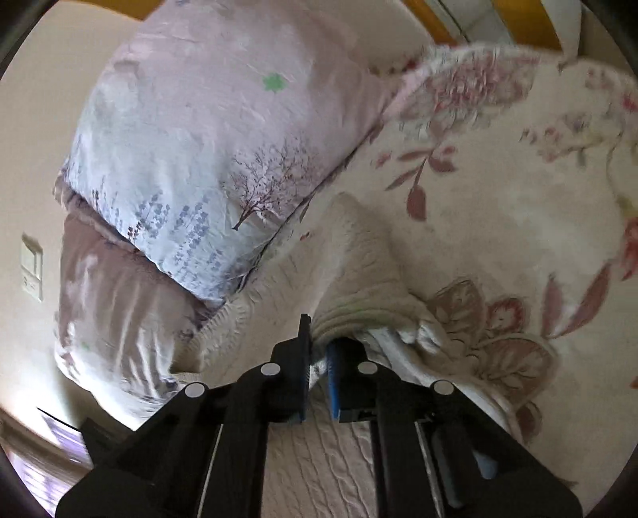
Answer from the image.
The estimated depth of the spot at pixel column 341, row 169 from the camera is twenty-eight centimetres.
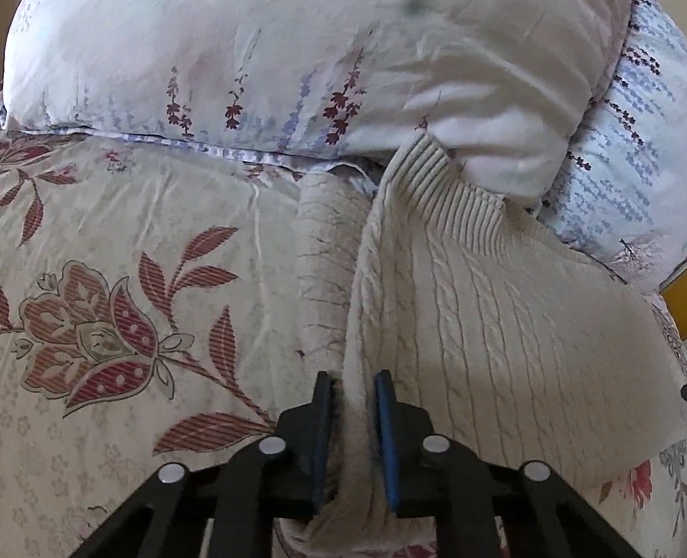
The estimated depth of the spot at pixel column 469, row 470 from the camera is six centimetres.
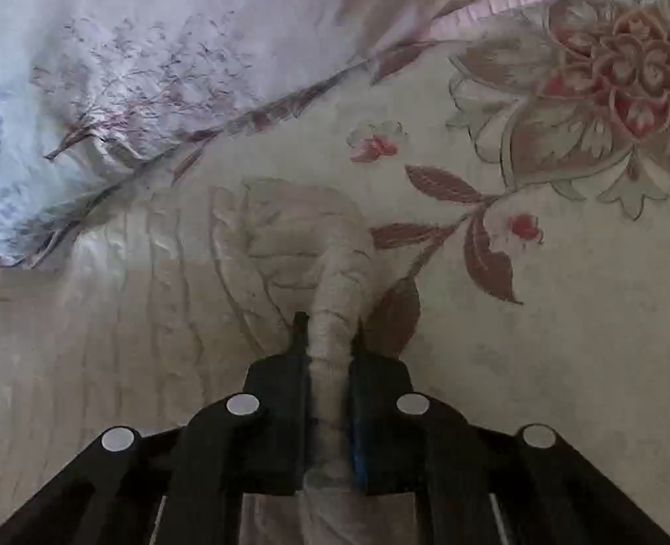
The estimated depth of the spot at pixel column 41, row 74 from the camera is fourteen centimetres.
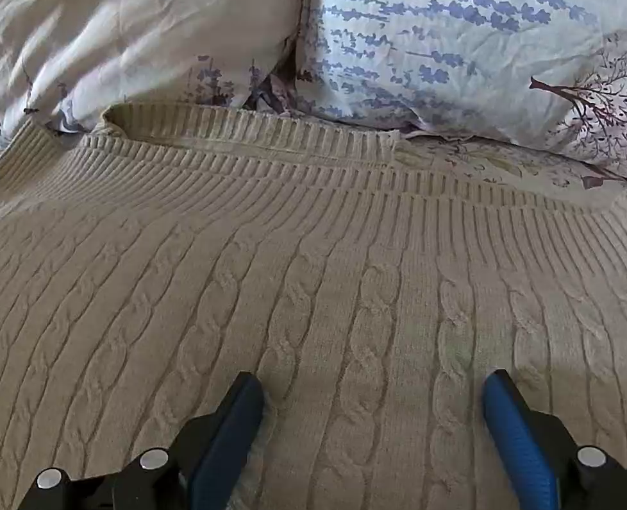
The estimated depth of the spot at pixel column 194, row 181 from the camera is twenty centimetres.
